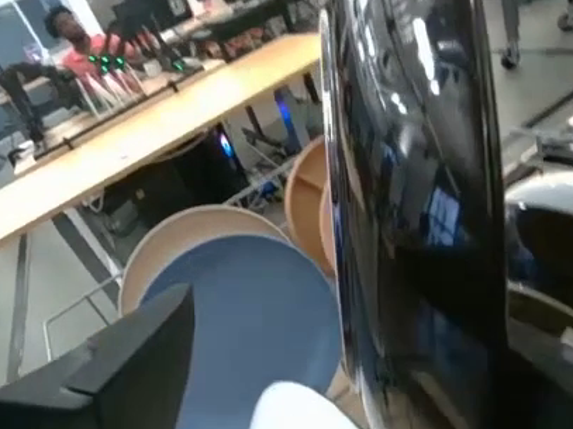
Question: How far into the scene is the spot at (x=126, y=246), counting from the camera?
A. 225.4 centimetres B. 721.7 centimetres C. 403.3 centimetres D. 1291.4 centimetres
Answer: A

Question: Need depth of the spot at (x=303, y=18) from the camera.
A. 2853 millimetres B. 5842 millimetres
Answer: A

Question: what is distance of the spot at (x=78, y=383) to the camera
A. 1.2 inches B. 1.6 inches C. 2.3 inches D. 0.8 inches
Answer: C

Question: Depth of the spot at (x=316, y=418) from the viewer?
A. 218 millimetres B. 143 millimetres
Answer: A

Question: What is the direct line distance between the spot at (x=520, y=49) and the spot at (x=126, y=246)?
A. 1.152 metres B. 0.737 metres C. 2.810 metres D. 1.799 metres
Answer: C

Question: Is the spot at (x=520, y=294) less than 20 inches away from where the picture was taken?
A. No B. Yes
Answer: B

